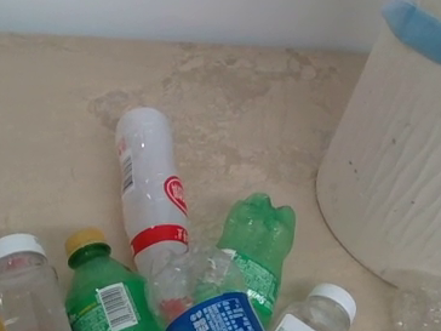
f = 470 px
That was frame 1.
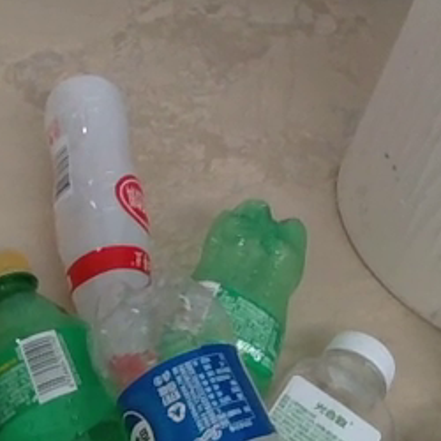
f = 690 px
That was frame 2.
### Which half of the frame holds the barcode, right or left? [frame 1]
left

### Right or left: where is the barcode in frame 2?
left

